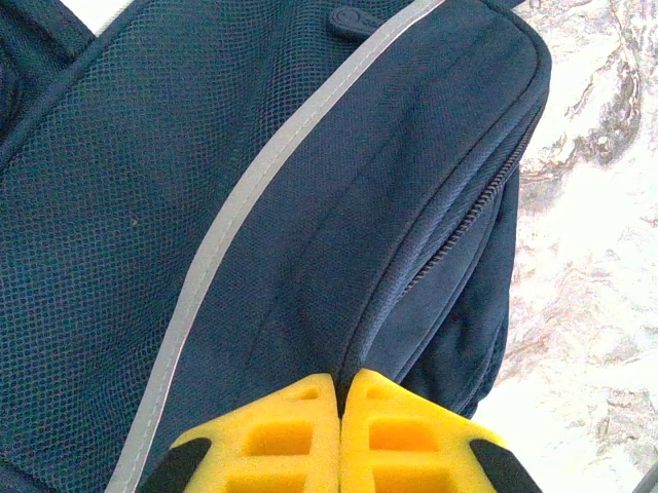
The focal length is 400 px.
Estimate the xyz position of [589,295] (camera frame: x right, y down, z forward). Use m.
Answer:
(0.236, 0.044, 0.358)

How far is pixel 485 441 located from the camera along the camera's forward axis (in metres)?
0.062

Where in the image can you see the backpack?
[308,205]

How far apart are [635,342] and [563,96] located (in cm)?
24.4

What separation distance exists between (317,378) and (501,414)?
28.8 cm

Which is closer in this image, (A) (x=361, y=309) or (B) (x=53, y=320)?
(A) (x=361, y=309)

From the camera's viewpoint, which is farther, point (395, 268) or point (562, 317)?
point (562, 317)

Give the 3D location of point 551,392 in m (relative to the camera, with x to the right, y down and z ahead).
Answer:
(0.190, 0.124, 0.338)

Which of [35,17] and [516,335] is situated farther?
[516,335]

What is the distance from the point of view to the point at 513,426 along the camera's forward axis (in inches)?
12.63

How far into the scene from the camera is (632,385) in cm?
38.3

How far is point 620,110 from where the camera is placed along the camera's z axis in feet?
1.239

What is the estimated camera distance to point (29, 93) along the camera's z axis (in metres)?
0.146

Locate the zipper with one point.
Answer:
(483, 205)

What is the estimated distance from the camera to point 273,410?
0.073 metres

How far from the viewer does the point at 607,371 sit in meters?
0.367

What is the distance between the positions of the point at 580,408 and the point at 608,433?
1.92 inches

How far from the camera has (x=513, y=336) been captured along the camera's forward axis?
0.320 metres

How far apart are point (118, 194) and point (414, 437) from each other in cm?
12.4
